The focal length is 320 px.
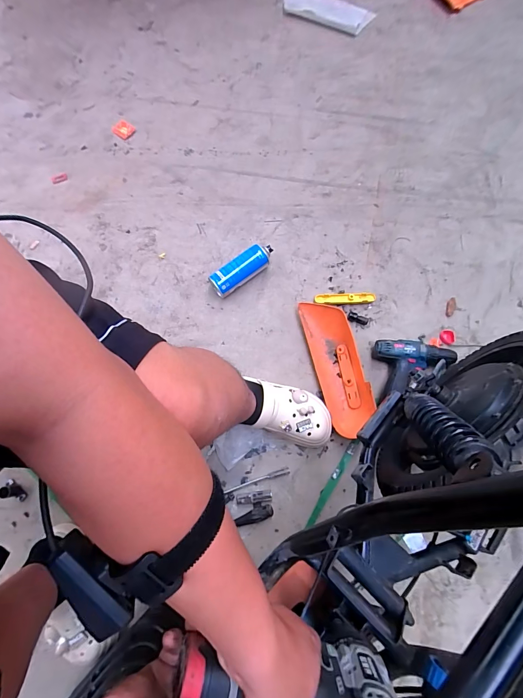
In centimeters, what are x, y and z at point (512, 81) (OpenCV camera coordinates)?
(85.2, -90.9, 111.1)

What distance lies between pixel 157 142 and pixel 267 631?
3.655 ft

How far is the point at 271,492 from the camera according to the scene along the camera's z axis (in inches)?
29.18

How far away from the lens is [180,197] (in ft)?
2.998

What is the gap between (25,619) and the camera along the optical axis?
1.454 ft

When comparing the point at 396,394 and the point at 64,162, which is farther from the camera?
the point at 64,162

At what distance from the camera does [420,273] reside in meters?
0.878

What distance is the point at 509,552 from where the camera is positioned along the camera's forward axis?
2.316 ft

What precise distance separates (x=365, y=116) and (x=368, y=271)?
553 mm

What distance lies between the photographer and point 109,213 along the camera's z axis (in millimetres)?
917

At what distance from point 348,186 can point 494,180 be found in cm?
43.1

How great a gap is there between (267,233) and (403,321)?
435 millimetres

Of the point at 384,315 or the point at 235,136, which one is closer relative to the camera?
the point at 384,315

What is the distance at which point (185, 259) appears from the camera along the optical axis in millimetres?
886

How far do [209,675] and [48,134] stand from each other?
1.269m

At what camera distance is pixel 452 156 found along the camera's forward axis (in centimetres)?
98.7

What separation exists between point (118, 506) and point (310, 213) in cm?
91.3

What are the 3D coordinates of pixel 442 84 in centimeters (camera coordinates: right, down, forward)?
(57.2, -83.5, 103.0)

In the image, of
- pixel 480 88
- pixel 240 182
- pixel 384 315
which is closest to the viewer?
pixel 384 315

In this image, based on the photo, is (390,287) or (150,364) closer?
(150,364)

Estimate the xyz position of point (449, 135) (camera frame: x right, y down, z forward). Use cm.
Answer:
(57.8, -65.8, 100.6)

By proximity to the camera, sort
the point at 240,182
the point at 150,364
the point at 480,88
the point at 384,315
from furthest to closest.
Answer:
the point at 480,88 → the point at 240,182 → the point at 384,315 → the point at 150,364

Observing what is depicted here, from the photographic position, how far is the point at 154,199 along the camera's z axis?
3.023 feet
